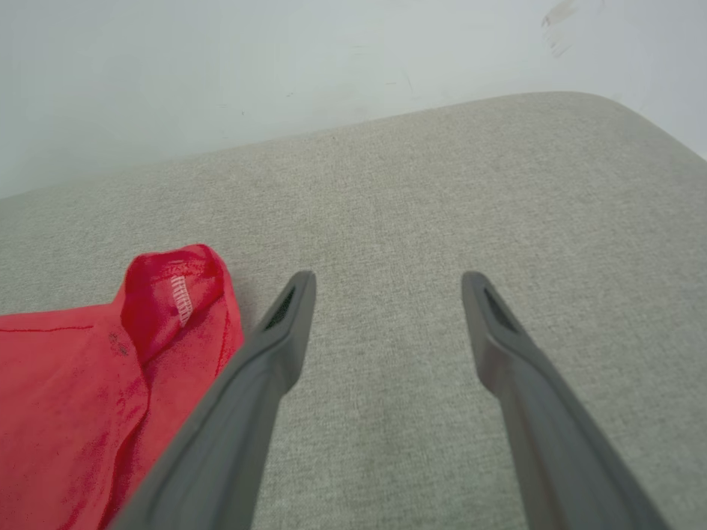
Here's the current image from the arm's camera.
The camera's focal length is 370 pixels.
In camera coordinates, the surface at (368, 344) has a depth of 17.7cm.
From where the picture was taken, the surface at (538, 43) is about 46.5cm away.
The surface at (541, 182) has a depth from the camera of 23.7cm.
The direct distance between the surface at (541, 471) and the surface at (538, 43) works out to 57.0cm.
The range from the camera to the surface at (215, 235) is 25.4cm.
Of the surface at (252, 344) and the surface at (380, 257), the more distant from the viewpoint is the surface at (380, 257).
